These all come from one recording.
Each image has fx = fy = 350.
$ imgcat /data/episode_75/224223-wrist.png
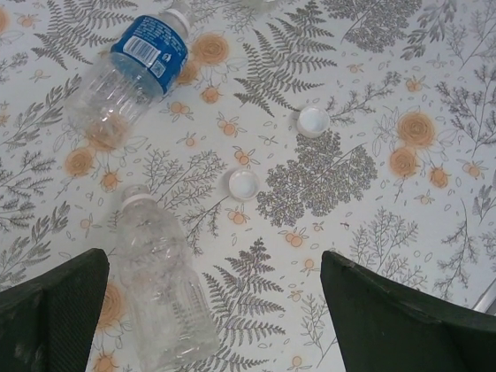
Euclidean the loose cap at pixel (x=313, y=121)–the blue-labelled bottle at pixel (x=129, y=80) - 7.7 in
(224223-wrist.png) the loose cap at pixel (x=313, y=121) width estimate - 1.3 in
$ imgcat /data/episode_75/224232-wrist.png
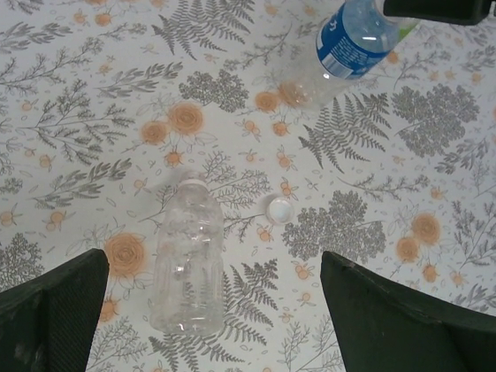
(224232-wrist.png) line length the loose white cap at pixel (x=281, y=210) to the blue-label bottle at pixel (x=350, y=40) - 7.1 in
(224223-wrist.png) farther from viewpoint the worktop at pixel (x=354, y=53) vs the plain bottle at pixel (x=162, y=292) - the worktop
